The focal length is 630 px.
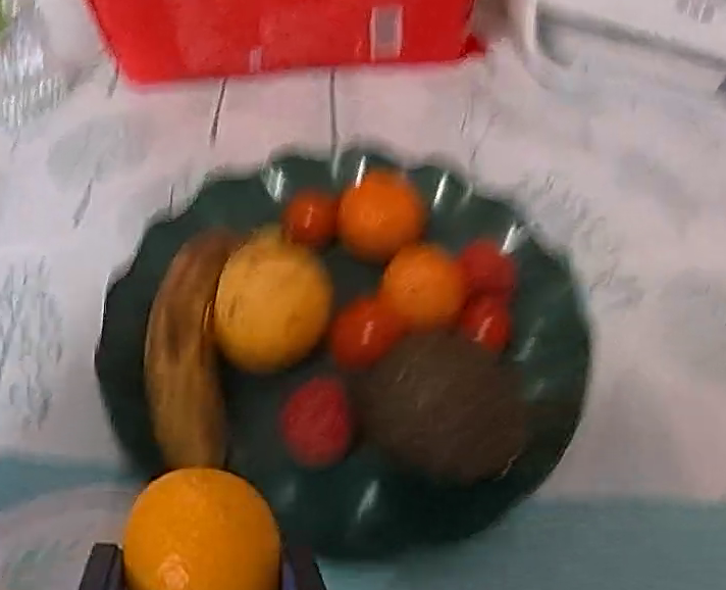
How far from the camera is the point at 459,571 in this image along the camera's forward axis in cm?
24.5

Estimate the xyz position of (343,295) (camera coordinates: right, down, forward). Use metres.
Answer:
(-0.010, 0.000, 0.323)

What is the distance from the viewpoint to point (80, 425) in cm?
28.1

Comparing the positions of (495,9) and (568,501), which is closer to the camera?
(568,501)

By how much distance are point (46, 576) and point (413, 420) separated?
0.582 feet

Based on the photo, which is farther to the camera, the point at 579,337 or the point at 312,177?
the point at 312,177

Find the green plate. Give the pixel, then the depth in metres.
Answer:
[554, 351], 0.286 metres

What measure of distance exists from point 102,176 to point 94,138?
5.1cm

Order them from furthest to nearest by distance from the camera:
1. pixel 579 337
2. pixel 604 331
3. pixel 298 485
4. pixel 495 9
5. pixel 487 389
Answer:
pixel 495 9
pixel 604 331
pixel 579 337
pixel 298 485
pixel 487 389

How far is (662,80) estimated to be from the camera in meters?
0.449

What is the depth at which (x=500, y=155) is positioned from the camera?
40.8cm

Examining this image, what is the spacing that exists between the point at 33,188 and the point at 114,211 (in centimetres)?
7.9

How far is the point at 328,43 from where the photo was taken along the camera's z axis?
44.5cm

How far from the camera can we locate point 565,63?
459 millimetres

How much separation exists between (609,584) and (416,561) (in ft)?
0.298

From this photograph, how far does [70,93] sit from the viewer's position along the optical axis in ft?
1.556

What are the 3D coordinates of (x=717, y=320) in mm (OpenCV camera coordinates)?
(215, 5, 331)

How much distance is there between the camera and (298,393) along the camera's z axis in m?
0.267

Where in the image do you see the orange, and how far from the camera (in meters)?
[201, 560], 0.097 meters
